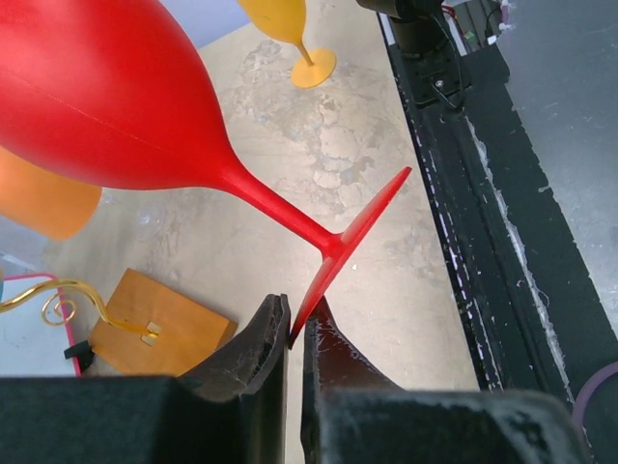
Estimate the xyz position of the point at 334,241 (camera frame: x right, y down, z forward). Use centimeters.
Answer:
(0.9, 0.3, 14.2)

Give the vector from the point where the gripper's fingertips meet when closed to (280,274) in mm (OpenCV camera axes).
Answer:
(-31, 25, 359)

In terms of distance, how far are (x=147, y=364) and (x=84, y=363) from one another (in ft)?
0.404

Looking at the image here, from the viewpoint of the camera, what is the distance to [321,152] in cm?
55.9

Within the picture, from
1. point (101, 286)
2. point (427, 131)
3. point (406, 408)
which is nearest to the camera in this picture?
point (406, 408)

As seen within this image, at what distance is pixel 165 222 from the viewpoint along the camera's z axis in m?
0.636

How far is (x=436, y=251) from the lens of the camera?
1.423ft

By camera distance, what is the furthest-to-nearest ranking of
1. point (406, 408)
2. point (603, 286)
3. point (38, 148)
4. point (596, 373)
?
point (603, 286) > point (596, 373) > point (38, 148) > point (406, 408)

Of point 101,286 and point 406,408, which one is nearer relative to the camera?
point 406,408

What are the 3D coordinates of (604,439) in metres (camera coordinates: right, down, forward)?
(0.226, 0.158, 0.304)

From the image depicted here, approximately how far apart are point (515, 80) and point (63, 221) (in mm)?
502

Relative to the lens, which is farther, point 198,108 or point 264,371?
point 198,108

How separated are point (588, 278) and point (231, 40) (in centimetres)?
68.7

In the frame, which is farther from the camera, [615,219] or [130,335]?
[130,335]

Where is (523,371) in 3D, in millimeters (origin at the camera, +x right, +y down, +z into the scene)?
(186, 121, 351)

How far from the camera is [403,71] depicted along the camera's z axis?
0.546m

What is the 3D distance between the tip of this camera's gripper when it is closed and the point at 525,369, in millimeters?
294

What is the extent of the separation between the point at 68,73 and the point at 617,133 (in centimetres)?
45.9

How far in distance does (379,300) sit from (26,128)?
14.41 inches

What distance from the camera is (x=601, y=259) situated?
0.356 m

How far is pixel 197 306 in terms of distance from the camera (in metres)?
0.517

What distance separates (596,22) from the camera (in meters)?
0.447

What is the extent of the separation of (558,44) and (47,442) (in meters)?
0.568

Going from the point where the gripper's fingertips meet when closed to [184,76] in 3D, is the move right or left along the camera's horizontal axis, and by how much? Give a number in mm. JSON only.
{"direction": "left", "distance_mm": 36}

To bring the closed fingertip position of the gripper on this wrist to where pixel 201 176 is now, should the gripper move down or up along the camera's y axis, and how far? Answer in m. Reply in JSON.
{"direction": "up", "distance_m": 0.045}

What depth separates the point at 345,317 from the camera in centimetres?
44.8

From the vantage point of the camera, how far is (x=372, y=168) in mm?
512
